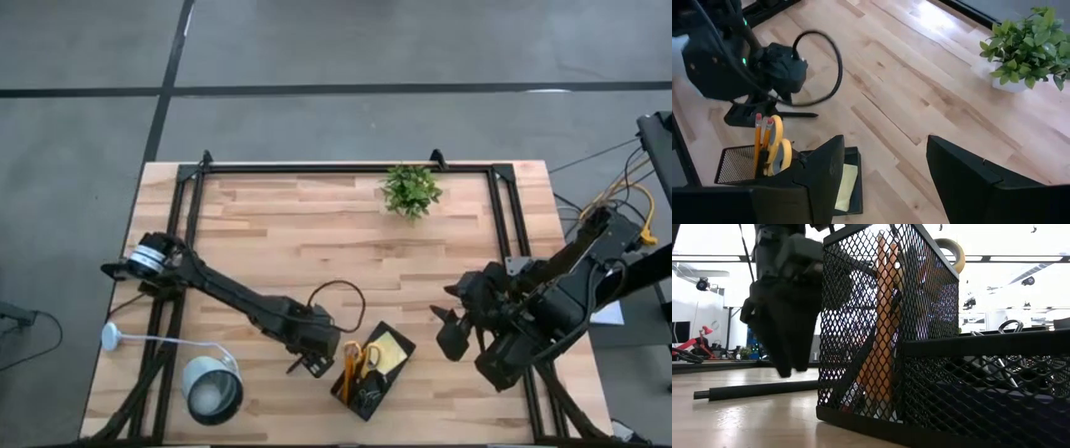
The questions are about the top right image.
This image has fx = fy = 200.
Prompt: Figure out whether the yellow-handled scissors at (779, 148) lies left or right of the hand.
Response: left

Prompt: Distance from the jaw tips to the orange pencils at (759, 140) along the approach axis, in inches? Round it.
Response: 7

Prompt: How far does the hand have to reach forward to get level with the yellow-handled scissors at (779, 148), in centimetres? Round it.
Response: 15

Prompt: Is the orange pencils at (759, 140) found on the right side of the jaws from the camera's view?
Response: no

